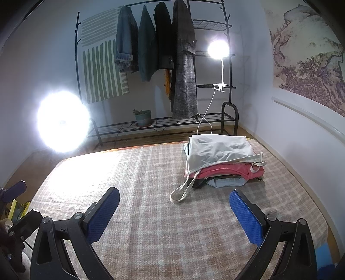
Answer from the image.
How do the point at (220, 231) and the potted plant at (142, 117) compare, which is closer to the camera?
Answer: The point at (220, 231) is closer.
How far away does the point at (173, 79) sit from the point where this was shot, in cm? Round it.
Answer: Its depth is about 90 centimetres.
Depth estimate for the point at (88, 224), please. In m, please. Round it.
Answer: I'd say 0.06 metres.
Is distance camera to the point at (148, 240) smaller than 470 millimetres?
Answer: yep
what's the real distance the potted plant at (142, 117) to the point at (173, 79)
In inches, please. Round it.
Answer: 17 inches or so.
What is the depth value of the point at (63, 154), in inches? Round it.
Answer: Depth: 27 inches.
